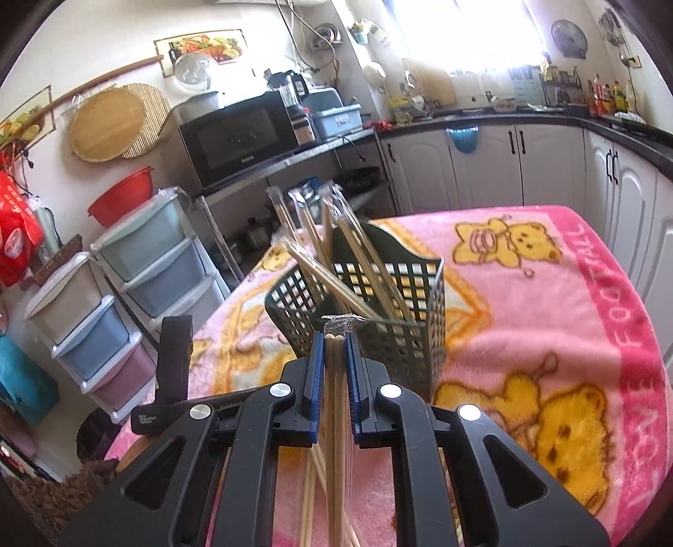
Query: Tell me which of the dark green slotted utensil basket near [391, 312] and the point at [122, 268] sits nearer to the lens.
(A) the point at [122, 268]
(B) the dark green slotted utensil basket near [391, 312]
Result: (B) the dark green slotted utensil basket near [391, 312]
Query: For my depth test, please say which of the point at [294, 406] and the point at [476, 112] is the farther object.
(A) the point at [294, 406]
(B) the point at [476, 112]
Result: (B) the point at [476, 112]
Query: I need to know if the point at [215, 357] is closer than 30cm to the camera.
(A) No
(B) Yes
Result: (A) No
Query: Which object, the point at [389, 98] or the point at [387, 259], has more distance to the camera?
(A) the point at [389, 98]
(B) the point at [387, 259]
Result: (A) the point at [389, 98]
Query: The point at [237, 418] is less than 20cm from camera, true?
(A) No
(B) Yes
Result: (B) Yes
Query: How far do you reckon the point at [294, 406] is from the dark green slotted utensil basket near [391, 312]?
(A) 9cm
(B) 32cm
(C) 17cm
(D) 60cm
Result: (C) 17cm
Query: Quick check: how far is the point at [389, 98] from the point at [122, 268]?
(A) 84cm
(B) 132cm
(C) 323cm
(D) 206cm
Result: (D) 206cm
